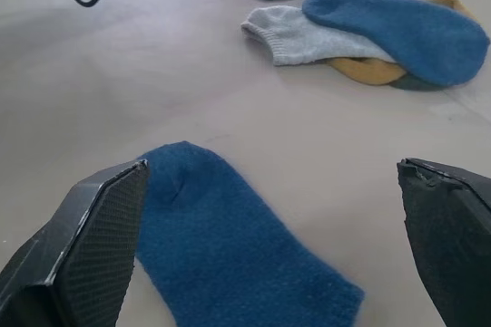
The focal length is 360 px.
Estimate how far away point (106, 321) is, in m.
0.071
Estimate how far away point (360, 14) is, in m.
0.331
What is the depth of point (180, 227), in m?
0.209
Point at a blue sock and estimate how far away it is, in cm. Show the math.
Position in the image: (239, 283)
Endpoints: (177, 323), (276, 218)
Apparent span = √((276 - 177)² + (323 - 218)²) = 144 px
True span ≈ 7.7 cm
Distance = focal length × true span / apparent span = 360 × 7.7 / 144 = 19.2 cm
